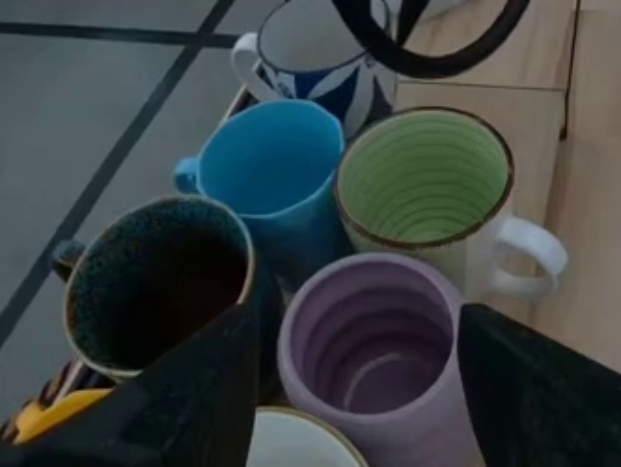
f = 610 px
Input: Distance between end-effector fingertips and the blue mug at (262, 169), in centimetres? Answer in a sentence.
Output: The blue mug at (262, 169) is located 27.7 centimeters from the end effector's fingertips.
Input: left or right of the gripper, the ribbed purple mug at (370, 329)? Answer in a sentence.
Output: In this image, the ribbed purple mug at (370, 329) sits on the gripper's right.
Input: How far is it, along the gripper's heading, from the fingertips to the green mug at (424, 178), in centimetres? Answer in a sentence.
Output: The forward distance from the fingertips along the gripper's pointing direction to the green mug at (424, 178) is 22.0 centimeters.
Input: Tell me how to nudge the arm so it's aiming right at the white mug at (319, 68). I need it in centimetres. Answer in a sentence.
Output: In its own frame, the gripper should go toward the white mug at (319, 68) by 0.8 centimeters left and 2.4 centimeters up.
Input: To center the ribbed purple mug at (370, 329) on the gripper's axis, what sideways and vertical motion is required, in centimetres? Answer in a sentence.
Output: The in-plane displacement from the gripper axis to the ribbed purple mug at (370, 329) amounts to 1.7 centimeters right and 9.4 centimeters down.
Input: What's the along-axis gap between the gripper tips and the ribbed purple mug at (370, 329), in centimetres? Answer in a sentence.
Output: For the fingertips to be even with the ribbed purple mug at (370, 329), the arm must advance 17.1 centimeters.
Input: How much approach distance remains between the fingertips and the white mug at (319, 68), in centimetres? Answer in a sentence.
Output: The approach-axis offset between the TCP and the white mug at (319, 68) is 27.2 centimeters.
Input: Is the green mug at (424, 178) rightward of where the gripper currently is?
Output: yes
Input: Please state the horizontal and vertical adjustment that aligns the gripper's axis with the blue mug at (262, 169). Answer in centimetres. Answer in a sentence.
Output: Aligning the claw with the blue mug at (262, 169) in the tool frame takes 4.3 centimeters left and 3.7 centimeters down.
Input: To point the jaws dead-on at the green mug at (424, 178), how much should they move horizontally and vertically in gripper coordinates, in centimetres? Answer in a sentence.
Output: The sideways and vertical offset from the gripper's axis to the green mug at (424, 178) is 4.9 centimeters right and 2.9 centimeters down.
